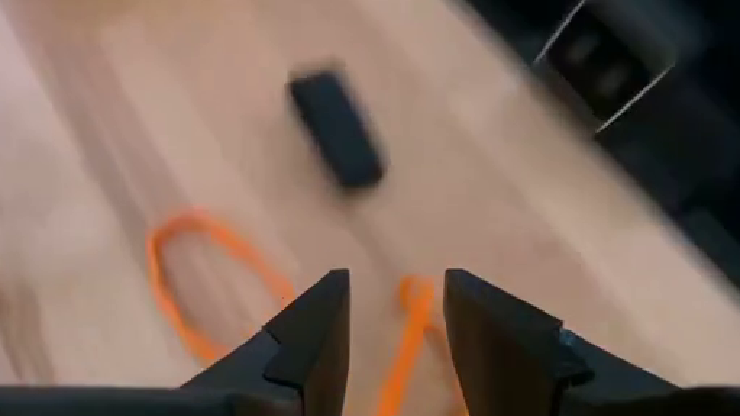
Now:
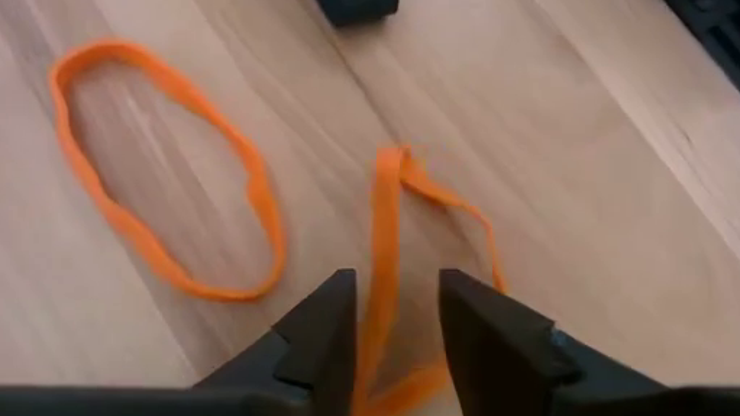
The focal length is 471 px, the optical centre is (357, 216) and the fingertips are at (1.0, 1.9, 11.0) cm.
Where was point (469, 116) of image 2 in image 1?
[445, 253]
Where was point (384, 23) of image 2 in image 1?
[378, 186]
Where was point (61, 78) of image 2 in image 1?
[155, 243]
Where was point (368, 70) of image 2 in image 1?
[368, 222]
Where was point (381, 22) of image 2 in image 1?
[376, 185]
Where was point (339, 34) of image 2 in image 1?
[345, 195]
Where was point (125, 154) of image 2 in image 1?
[197, 296]
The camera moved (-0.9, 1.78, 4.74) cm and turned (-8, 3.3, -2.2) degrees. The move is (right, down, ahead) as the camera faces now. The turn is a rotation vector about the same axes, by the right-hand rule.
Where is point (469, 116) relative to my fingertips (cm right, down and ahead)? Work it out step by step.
Match in image 1: (445, 253)
Lens distortion: small
With the camera's turn undone = (445, 253) rotated by (8, -3.3, 2.2) degrees = (417, 190)
Parallax in y = 190 - 116 = 74 px
Pixels from centre = 190 - 216 = -26 px
Depth = (focal length · move down - pixels from centre · move ahead) / parallax = (471 · 1.78 - (-26) · 4.74) / 74 = (838.38 - (-123.24)) / 74 = 961.62 / 74 = 13.0 cm
Right of the camera = (x - centre x) · depth / focal length = (469 - 357) · 13.0 / 471 = 3.1 cm
Down from the camera = (y - centre y) · depth / focal length = (116 - 216) · 13.0 / 471 = -2.8 cm
From the fingertips = (right, down, depth) - fingertips = (3.1, -2.8, 13.0) - (1.0, 1.9, 11.0) = (2.1, -4.7, 2.0) cm
Between the fingers? no
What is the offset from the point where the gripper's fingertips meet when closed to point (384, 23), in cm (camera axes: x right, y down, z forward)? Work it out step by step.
Match in image 1: (378, 186)
Lens distortion: small
With the camera's turn undone = (378, 186) rotated by (8, -3.3, 2.2) degrees = (353, 119)
Parallax in y = 119 - 23 = 96 px
Pixels from centre = 119 - 216 = -97 px
Depth = (focal length · move down - pixels from centre · move ahead) / parallax = (471 · 1.78 - (-97) · 4.74) / 96 = (838.38 - (-459.78)) / 96 = 1298.16 / 96 = 13.5 cm
Right of the camera = (x - centre x) · depth / focal length = (384 - 357) · 13.5 / 471 = 0.8 cm
Down from the camera = (y - centre y) · depth / focal length = (23 - 216) · 13.5 / 471 = -5.5 cm
From the fingertips = (right, down, depth) - fingertips = (0.8, -5.5, 13.5) - (1.0, 1.9, 11.0) = (-0.2, -7.4, 2.5) cm
Between the fingers? no
